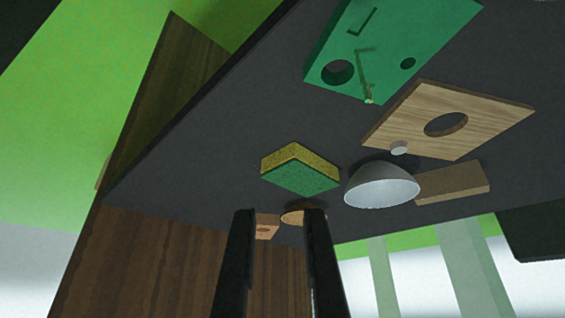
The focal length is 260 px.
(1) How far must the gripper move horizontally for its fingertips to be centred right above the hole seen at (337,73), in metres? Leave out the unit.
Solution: 0.078
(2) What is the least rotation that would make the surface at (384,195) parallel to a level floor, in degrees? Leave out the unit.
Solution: 62
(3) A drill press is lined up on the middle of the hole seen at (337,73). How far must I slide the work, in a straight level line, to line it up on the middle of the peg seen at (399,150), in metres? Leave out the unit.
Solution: 0.175
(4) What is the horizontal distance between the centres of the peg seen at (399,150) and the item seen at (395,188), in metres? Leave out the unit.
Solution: 0.084
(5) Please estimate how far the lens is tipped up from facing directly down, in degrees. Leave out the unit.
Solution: 59
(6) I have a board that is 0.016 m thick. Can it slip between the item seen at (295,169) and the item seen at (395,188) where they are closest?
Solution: No.
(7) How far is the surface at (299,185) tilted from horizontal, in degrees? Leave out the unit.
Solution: 0
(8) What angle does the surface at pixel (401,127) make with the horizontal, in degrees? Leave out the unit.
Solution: 0
